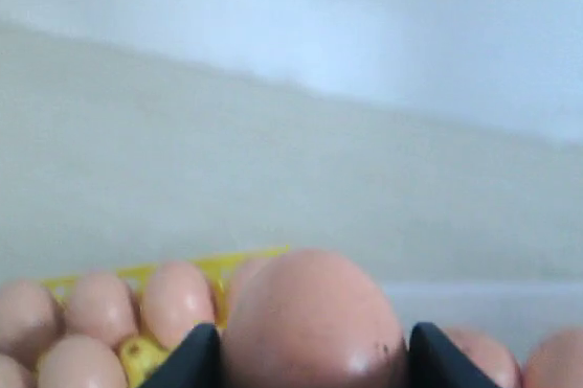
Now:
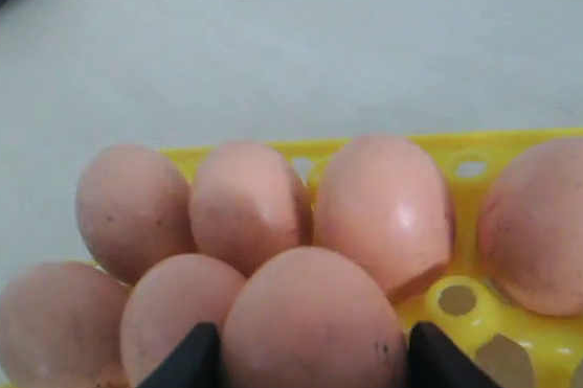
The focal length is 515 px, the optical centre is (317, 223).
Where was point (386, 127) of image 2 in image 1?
[185, 250]
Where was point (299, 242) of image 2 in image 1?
[137, 318]
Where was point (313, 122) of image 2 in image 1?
[136, 250]
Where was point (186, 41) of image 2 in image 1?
[27, 195]
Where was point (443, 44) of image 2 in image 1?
[217, 198]
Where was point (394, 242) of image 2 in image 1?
[188, 308]
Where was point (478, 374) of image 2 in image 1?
on the gripper
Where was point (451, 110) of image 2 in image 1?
[223, 238]
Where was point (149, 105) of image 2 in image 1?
[0, 245]
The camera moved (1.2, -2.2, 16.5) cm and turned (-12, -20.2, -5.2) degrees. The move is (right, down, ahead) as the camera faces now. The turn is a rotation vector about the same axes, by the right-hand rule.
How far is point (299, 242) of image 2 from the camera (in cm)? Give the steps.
Match in image 1: (137, 318)
Lens distortion: small
Corrected for the turn = (137, 318) rotated by (12, 20.2, 5.2) degrees = (324, 198)
Disparity in y = 198 − 242 = -44 px
Pixels from centre = 198 − 223 = -25 px
Depth = (focal length × move down − pixels from centre × move ahead) / disparity = (515 × (-2.2) − (-25) × 16.5) / (-44) = (-1133 − (-412.5)) / (-44) = -720.5 / (-44) = 16.4 cm
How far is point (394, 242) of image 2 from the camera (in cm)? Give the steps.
Match in image 1: (188, 308)
Lens distortion: small
Corrected for the turn = (188, 308) rotated by (12, 20.2, 5.2) degrees = (371, 194)
Disparity in y = 194 − 242 = -48 px
Pixels from centre = 194 − 223 = -29 px
Depth = (focal length × move down − pixels from centre × move ahead) / disparity = (515 × (-2.2) − (-29) × 16.5) / (-48) = (-1133 − (-478.5)) / (-48) = -654.5 / (-48) = 13.6 cm
